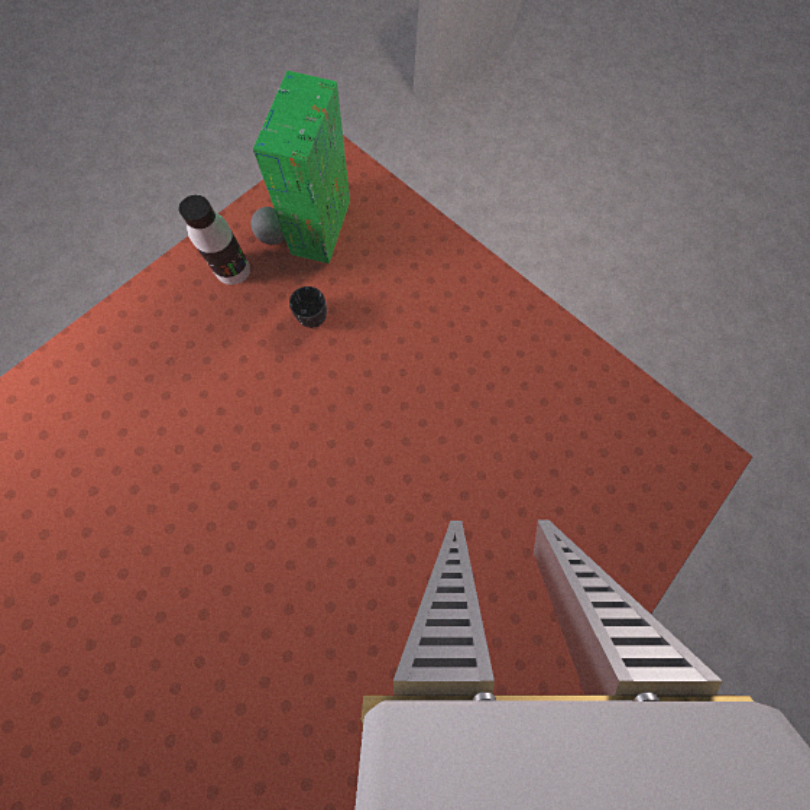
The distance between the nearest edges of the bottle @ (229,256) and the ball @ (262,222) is 24 mm.
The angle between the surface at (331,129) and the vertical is 0 degrees.
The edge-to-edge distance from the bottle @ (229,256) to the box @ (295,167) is 52 mm.
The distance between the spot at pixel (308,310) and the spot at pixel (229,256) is 102 mm.
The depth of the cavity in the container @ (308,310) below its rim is 27 mm.
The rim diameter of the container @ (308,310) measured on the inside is 38 mm.
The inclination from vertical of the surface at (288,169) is 0 degrees.
